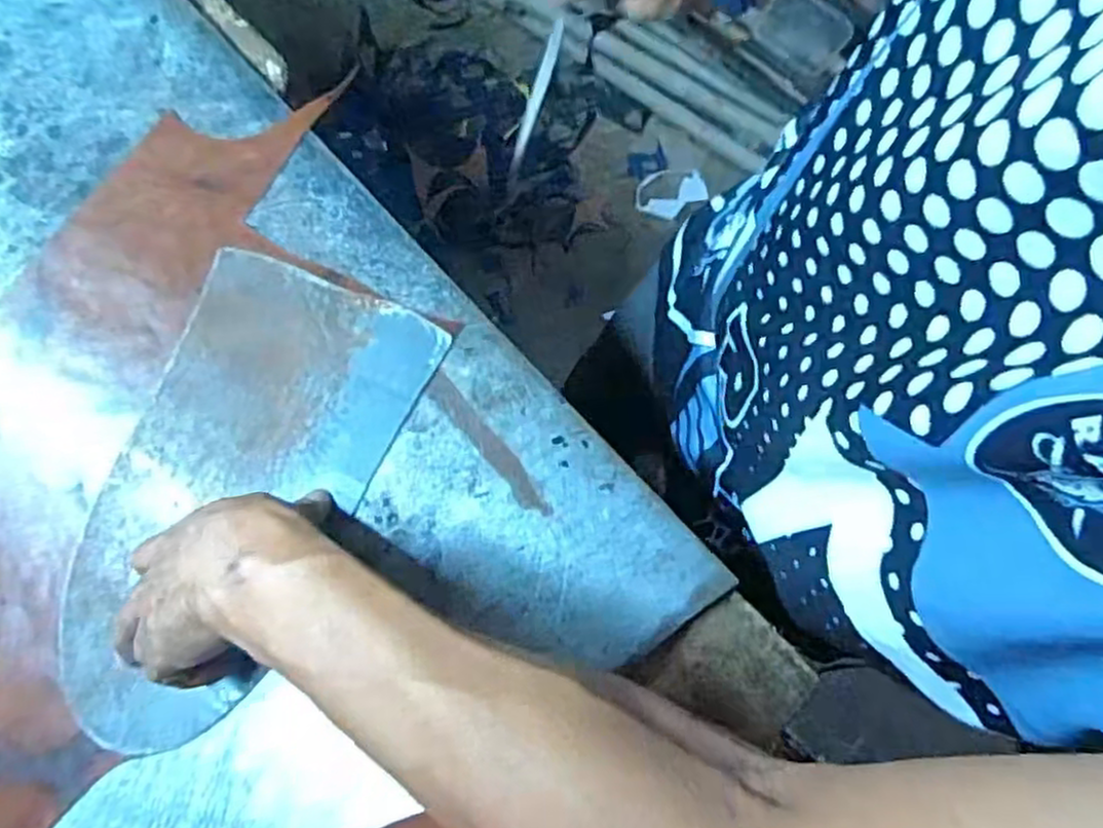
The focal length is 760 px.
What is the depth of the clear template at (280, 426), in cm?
46.0
